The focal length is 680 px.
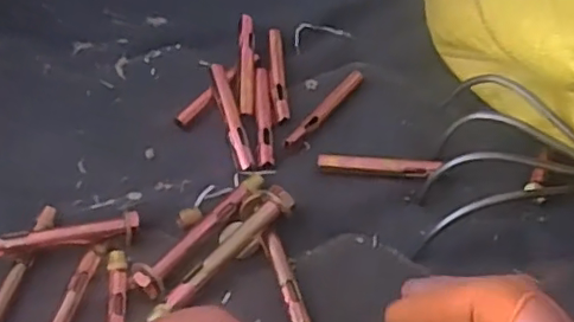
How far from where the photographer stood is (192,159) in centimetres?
44.6

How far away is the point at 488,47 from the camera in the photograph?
1.326ft

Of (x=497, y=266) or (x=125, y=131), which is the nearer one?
(x=497, y=266)

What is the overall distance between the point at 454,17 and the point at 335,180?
13.2 cm

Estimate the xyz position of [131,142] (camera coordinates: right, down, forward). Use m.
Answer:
(-0.104, -0.012, 0.454)

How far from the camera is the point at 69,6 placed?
0.543 meters

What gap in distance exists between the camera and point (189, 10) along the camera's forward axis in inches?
21.10

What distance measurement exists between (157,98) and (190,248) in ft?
0.434

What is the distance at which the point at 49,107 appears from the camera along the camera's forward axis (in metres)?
0.473

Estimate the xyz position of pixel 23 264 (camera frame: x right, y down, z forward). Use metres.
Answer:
(-0.151, 0.059, 0.388)

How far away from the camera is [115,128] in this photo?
1.512 feet

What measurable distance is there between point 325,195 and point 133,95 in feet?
0.523

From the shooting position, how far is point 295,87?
491 millimetres

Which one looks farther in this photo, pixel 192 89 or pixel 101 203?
pixel 192 89

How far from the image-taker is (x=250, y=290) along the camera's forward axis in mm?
392

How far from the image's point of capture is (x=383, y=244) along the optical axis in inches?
16.13

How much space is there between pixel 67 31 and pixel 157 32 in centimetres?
7.1

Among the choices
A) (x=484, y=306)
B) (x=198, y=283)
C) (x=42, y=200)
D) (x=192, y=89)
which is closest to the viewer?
(x=484, y=306)

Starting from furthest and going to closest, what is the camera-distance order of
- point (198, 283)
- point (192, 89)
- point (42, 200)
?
point (192, 89) → point (42, 200) → point (198, 283)

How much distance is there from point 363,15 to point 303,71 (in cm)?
7.9

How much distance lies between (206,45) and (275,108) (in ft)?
0.291

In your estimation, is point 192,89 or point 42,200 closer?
point 42,200

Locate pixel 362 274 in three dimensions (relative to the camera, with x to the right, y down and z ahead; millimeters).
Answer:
(44, 66, 400)
